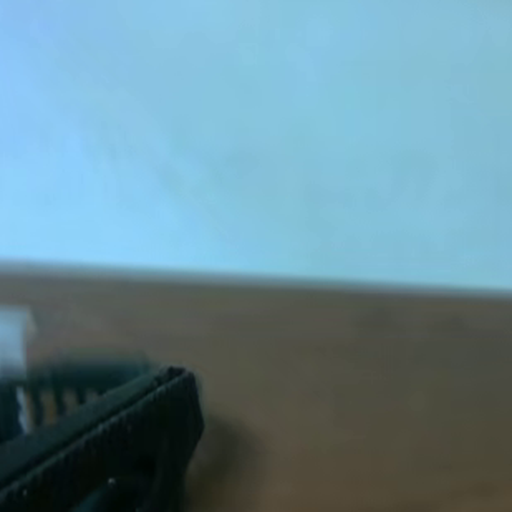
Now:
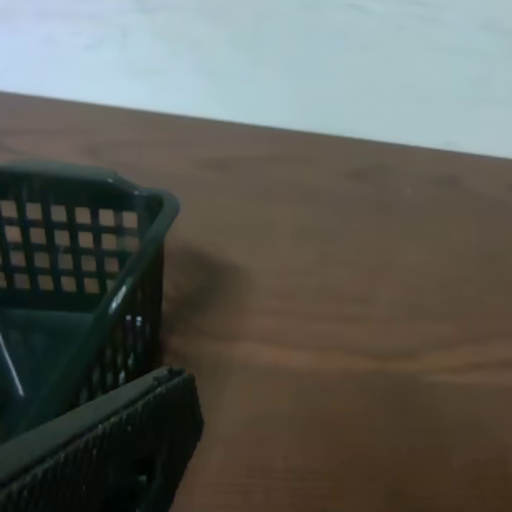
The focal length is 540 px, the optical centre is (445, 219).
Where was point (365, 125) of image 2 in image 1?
[370, 272]
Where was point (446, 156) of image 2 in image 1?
[448, 295]
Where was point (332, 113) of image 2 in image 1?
[339, 264]
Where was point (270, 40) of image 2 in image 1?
[281, 204]
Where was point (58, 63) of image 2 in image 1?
[89, 238]
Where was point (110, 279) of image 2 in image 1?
hidden
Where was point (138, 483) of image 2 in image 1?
on the gripper
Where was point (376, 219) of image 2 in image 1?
[385, 368]
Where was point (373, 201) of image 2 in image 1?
[381, 349]
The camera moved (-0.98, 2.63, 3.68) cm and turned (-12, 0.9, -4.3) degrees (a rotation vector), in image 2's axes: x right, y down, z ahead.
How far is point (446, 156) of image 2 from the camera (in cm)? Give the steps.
Same point in image 1: (448, 295)
Lens distortion: small
With the camera's turn undone = (448, 295) rotated by (12, -0.9, 4.3) degrees = (438, 181)
Shift in y = 181 - 156 = 25 px
Pixels from centre = 181 - 219 = -38 px
Depth = (focal length * move down - pixels from centre * move ahead) / shift = (540 * 2.63 - (-38) * 3.68) / 25 = (1420.2 - (-139.84)) / 25 = 1560.04 / 25 = 62.4 cm
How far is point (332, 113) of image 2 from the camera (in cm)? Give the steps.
Same point in image 1: (339, 264)
Lens distortion: small
With the camera's turn undone = (339, 264) rotated by (12, -0.9, 4.3) degrees = (331, 142)
Shift in y = 142 - 113 = 29 px
Pixels from centre = 142 - 219 = -77 px
Depth = (focal length * move down - pixels from centre * move ahead) / shift = (540 * 2.63 - (-77) * 3.68) / 29 = (1420.2 - (-283.36)) / 29 = 1703.56 / 29 = 58.7 cm
